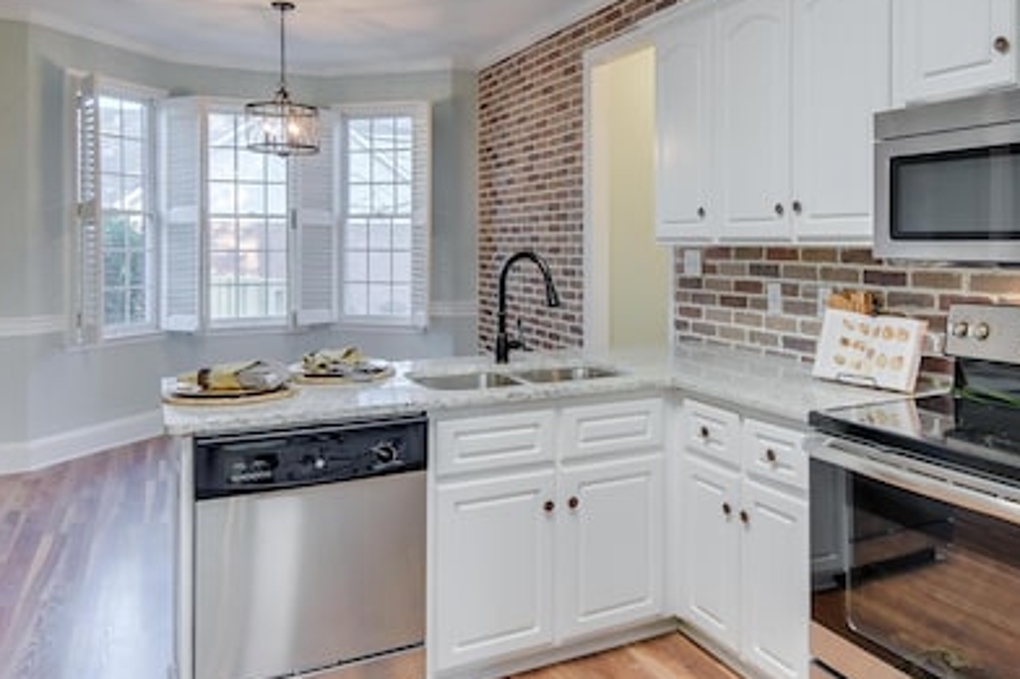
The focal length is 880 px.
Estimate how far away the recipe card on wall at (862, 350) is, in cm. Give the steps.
Edge pixels: (816, 341), (922, 358)
Physical size: about 32.6 cm
Size in pixels = sqrt((922 - 816)^2 + (358 - 341)^2) = 107 px
Depth = focal length * physical size / size in pixels = 880 * 32.6 / 107 = 268.1 cm
